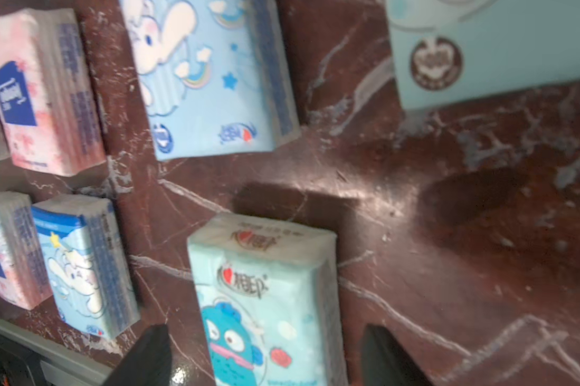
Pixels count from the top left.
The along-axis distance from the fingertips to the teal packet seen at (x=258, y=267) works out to three centimetres.
